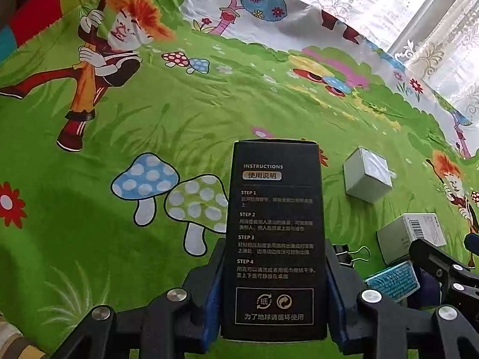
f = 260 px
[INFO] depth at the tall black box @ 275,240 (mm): 97
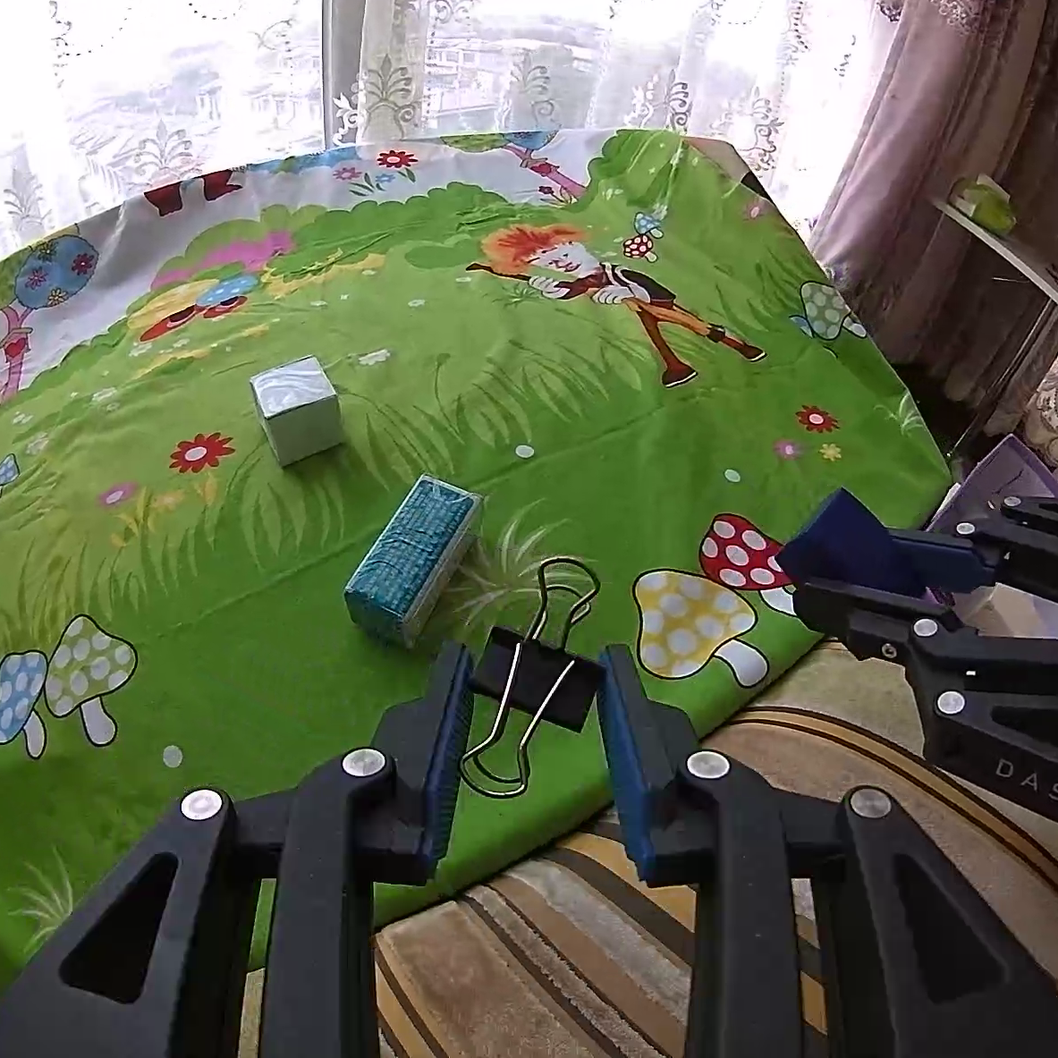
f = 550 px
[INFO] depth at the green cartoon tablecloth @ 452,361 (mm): 340
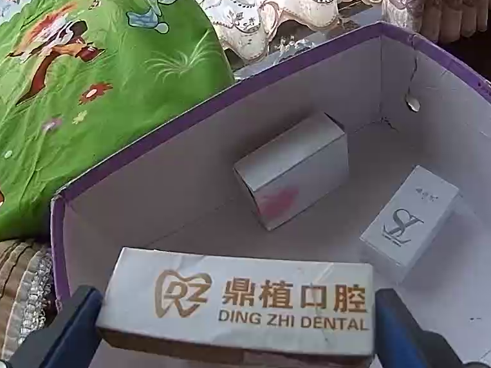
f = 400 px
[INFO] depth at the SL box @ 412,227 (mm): 268
